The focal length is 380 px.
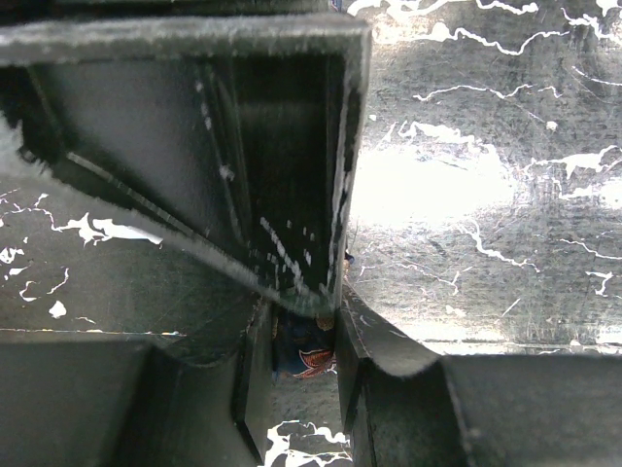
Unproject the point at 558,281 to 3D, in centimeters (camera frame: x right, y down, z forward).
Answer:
(10.4, 1.9, 15.9)

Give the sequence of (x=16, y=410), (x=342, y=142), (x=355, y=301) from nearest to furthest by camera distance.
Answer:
(x=16, y=410) < (x=342, y=142) < (x=355, y=301)

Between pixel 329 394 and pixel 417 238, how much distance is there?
2.97 inches

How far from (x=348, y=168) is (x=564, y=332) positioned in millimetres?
146

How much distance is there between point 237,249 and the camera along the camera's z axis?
91 mm

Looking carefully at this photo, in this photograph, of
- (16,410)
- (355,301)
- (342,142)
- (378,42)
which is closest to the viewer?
(16,410)

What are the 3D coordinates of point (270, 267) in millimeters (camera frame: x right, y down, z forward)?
(-11, 8, 96)

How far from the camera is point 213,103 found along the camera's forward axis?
68mm

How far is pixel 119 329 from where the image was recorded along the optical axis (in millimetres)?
157

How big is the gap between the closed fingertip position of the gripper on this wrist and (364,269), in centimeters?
2.6

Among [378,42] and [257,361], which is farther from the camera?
[378,42]

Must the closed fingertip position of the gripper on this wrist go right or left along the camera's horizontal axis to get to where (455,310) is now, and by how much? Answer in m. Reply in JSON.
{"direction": "right", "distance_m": 0.062}

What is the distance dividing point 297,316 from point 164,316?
65 millimetres

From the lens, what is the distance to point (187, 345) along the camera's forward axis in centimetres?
7.9

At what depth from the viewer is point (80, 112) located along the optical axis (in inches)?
2.67

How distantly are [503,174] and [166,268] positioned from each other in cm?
14.4

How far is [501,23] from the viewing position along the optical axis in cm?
15.1

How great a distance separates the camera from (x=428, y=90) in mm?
153

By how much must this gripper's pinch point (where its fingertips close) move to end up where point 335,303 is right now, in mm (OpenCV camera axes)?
(8, -1, -43)

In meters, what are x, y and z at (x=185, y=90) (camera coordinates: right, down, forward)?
(-0.023, -0.026, 0.067)

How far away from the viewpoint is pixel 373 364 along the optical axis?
0.221ft

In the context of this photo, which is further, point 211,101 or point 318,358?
point 318,358

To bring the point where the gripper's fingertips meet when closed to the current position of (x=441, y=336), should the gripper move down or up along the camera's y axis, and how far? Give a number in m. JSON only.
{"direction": "down", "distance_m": 0.023}

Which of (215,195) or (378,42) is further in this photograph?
(378,42)

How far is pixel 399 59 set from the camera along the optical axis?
5.96 inches

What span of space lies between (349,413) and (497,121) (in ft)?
0.416

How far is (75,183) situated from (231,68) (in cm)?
3.7
